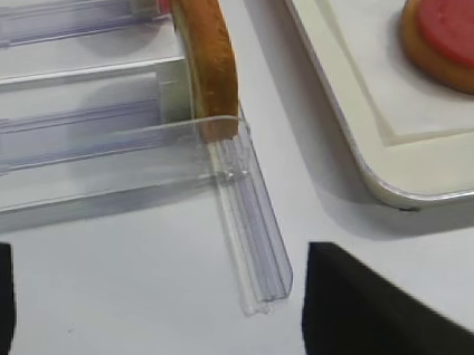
Report the horizontal and vertical correction that brings the gripper in line with the red tomato slice near column 465, row 12. Use a full sentence.
Answer: The alignment correction needed for the red tomato slice near column 465, row 12 in the end effector's frame is 0.200 metres to the right and 0.025 metres up.
Report the depth value at the red tomato slice near column 465, row 12. Use a full sentence.
Answer: The camera sees the red tomato slice near column 465, row 12 at a depth of 0.356 metres.
